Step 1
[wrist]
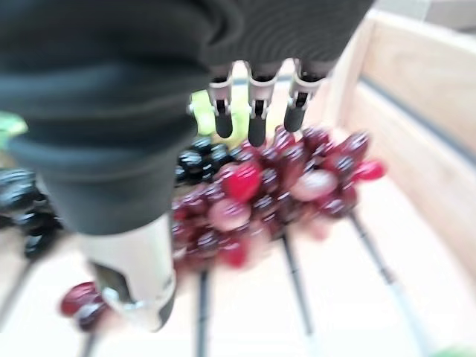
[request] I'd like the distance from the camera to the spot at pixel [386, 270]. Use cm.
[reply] 21.4
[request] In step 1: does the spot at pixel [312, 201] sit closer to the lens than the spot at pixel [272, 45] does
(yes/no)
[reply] No
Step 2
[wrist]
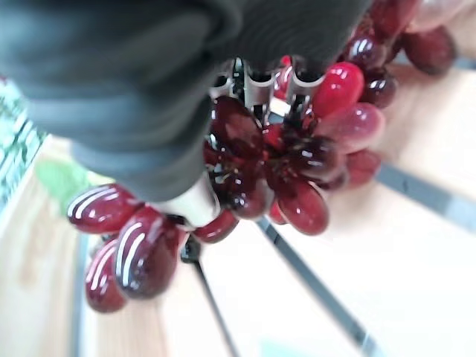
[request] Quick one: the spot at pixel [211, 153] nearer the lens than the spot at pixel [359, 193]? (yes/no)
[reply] Yes
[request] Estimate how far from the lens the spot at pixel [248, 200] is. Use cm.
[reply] 11.9
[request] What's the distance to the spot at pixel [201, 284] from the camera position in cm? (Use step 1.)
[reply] 21.2
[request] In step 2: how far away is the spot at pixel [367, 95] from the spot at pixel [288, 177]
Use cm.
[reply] 9.8
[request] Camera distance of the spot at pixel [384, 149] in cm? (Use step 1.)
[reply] 30.2
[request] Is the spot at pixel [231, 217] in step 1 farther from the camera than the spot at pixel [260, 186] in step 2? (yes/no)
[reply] Yes
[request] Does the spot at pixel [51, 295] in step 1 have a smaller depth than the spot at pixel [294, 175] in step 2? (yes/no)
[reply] No
